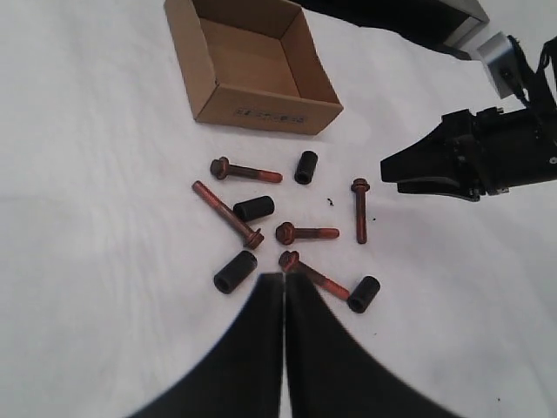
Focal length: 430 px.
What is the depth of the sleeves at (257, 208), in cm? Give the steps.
Actual size ≈ 3.5 cm
Opposite edges: (235, 214), (273, 204)
Size in pixels = sqrt((273 - 235)^2 + (214 - 204)^2) = 39 px
Distance from the camera = focal length * actual size / size in pixels = 430 * 3.5 / 39 = 38.6 cm
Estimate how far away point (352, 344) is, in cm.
8.1
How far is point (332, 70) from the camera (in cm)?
55.4
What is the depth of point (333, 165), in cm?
46.4
